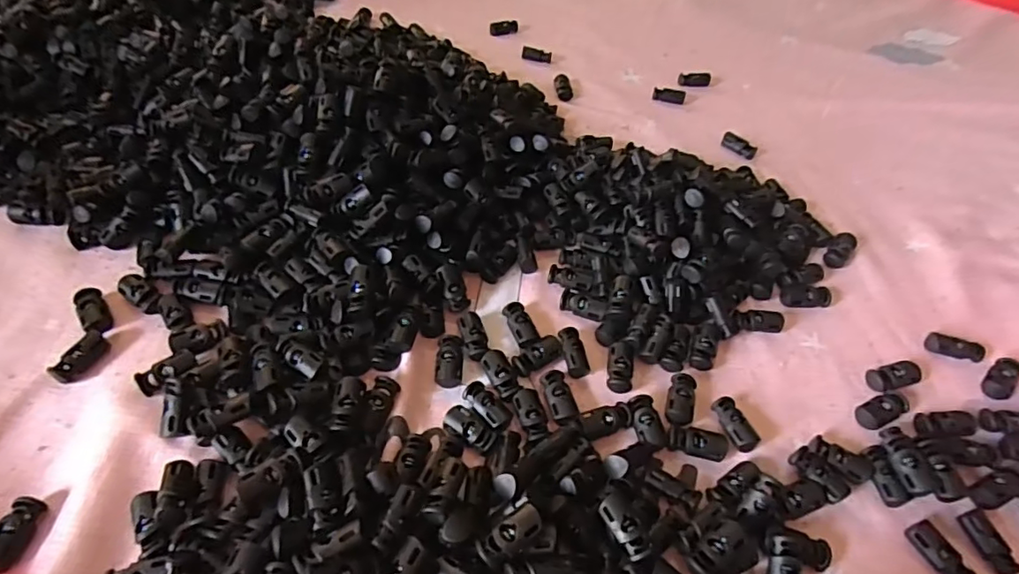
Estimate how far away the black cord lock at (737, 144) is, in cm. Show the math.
Edge pixels: (722, 136), (755, 155)
True size ≈ 3.0 cm
Apparent size = √((755 − 722)² + (155 − 136)²) = 38 px
Focal length ≈ 560 px
Depth = focal length × true size / apparent size = 560 × 3.0 / 38 = 44.2 cm
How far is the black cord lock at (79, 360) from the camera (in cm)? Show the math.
Edge pixels: (55, 380), (104, 336)
True size ≈ 3.3 cm
Apparent size = √((104 − 55)² + (380 − 336)²) = 66 px
Depth = focal length × true size / apparent size = 560 × 3.3 / 66 = 28.0 cm
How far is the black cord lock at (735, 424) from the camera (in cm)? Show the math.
Edge pixels: (716, 399), (752, 450)
True size ≈ 3.1 cm
Apparent size = √((752 − 716)² + (450 − 399)²) = 62 px
Depth = focal length × true size / apparent size = 560 × 3.1 / 62 = 28.0 cm
